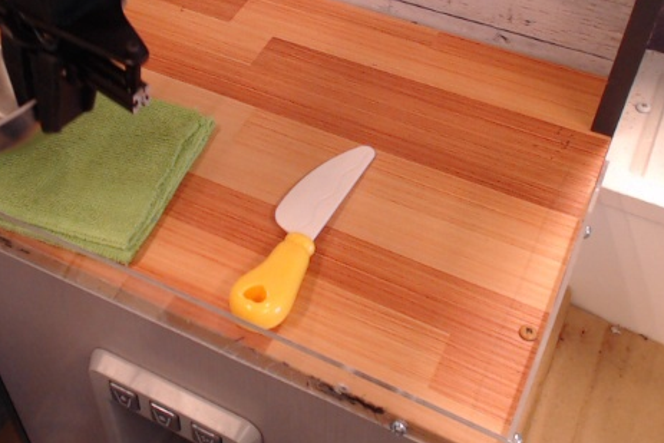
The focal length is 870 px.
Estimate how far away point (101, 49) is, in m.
0.337
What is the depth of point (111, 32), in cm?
34.5
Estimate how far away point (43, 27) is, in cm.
34.7
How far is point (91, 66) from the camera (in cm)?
35.6
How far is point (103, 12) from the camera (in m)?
0.353
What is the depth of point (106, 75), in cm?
35.4
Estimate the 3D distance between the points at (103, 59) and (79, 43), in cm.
2.0
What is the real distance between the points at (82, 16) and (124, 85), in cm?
3.2
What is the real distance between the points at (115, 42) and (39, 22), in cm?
3.2
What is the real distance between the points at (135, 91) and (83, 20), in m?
0.035
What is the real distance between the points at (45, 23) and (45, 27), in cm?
0.2
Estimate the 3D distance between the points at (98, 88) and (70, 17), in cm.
3.1
